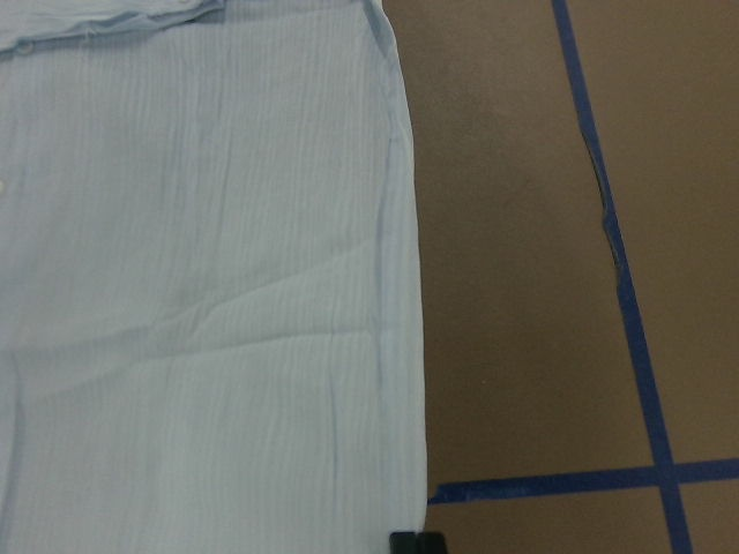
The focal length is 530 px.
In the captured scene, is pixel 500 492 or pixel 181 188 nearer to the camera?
pixel 500 492

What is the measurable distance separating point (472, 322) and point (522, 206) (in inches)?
3.43

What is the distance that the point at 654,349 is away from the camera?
1.038 ft

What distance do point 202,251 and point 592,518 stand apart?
0.884 feet

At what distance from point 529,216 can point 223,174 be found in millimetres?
201

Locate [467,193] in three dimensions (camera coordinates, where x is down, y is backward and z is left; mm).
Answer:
(-55, -360, -65)

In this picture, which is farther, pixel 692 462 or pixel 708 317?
pixel 708 317

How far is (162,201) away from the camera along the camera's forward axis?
1.107 feet

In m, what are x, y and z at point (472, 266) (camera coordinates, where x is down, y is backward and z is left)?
(-0.006, -0.347, -0.066)

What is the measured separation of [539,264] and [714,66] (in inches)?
7.44

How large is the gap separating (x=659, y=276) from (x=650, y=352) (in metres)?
0.049

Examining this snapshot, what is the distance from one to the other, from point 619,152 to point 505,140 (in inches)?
2.99

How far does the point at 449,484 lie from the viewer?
304 mm

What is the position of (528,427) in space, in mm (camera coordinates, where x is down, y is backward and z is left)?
(91, -318, -94)

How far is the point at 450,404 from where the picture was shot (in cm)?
32.3

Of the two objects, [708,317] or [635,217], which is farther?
[635,217]

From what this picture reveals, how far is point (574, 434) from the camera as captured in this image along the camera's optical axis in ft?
1.031

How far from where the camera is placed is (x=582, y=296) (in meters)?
0.336

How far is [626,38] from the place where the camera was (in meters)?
0.382

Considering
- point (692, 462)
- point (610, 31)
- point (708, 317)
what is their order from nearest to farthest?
point (692, 462), point (708, 317), point (610, 31)

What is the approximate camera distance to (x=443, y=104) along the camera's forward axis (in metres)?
0.379

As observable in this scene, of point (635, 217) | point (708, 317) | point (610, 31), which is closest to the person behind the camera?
point (708, 317)

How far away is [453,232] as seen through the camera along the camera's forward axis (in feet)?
1.159
